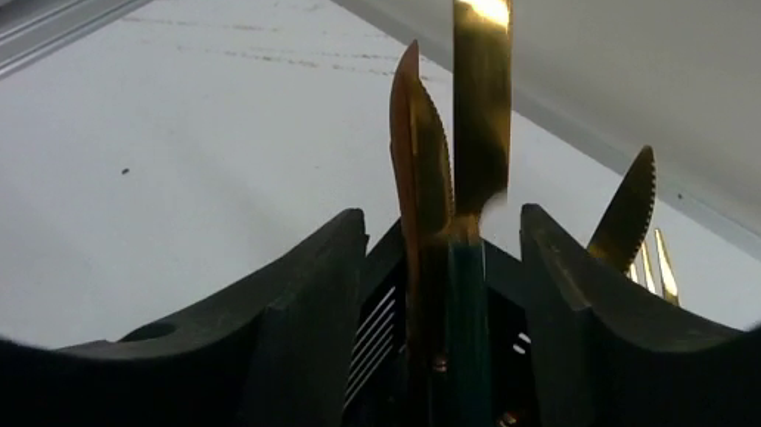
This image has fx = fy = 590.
Query: The knife seen at x=618, y=236 sideways from the fingers: how far? Give it in meters. Use signs: + is right.
Result: +0.053
Query: What is the depth gap between the gripper fingertips and the knife seen at x=618, y=236, along the approach direction only? Give it in meters.
Result: 0.012
